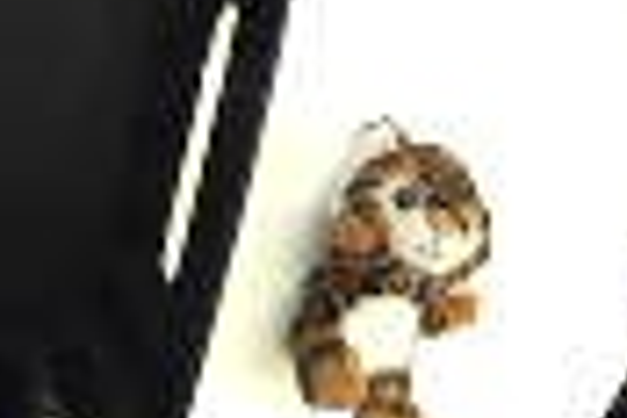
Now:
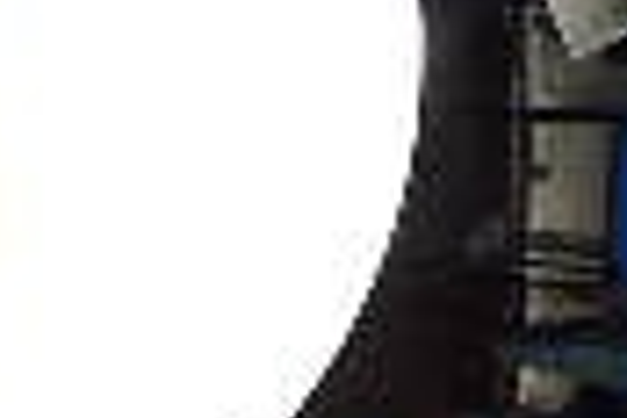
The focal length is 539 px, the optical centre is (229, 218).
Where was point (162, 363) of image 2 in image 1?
out of view
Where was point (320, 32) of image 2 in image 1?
[612, 206]
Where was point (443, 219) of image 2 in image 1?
hidden
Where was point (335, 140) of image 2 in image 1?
[592, 324]
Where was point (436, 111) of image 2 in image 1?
hidden
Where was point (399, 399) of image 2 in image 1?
out of view
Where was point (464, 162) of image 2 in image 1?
out of view
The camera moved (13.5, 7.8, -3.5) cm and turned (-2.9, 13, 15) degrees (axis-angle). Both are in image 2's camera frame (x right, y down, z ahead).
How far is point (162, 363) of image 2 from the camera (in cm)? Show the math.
Same point in image 1: out of view, so can't triangulate
Depth by eye ≈ 45.5 cm
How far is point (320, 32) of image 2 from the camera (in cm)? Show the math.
Same point in image 1: (612, 206)
Lens distortion: too large to triangulate
Depth by eye ≈ 52.6 cm
